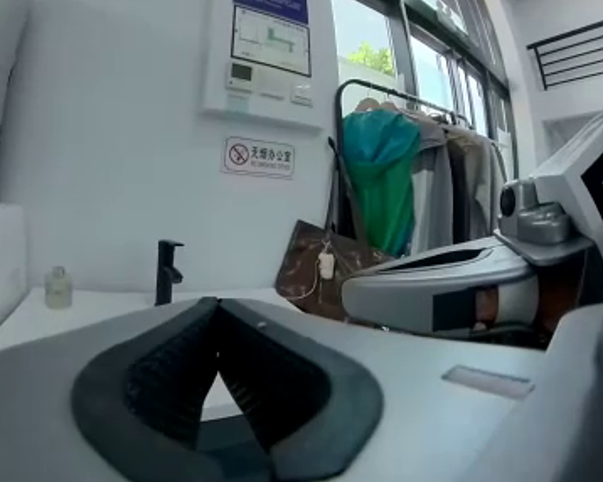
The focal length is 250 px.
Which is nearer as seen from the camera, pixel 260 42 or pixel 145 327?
pixel 145 327

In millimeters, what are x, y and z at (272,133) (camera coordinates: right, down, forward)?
(-81, -338, 765)

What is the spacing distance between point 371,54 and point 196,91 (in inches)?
57.01

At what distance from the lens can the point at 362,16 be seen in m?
1.430

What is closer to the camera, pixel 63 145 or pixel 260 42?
pixel 63 145

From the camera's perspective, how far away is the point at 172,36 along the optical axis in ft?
1.696

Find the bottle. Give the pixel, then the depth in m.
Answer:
(59, 289), 0.410 m

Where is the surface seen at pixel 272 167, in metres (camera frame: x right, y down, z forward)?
(-0.086, -0.229, 0.785)

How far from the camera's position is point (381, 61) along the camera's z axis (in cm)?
154.7

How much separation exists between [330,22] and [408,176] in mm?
654

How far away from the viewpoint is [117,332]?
2.52 inches

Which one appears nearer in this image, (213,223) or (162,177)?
(162,177)

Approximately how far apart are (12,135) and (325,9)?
118.2cm

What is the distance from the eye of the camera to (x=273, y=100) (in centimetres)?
70.6

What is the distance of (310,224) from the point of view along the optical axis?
0.865 meters

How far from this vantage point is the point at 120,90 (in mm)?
470

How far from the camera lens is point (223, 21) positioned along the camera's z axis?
22.27 inches

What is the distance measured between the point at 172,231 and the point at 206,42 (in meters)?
0.592
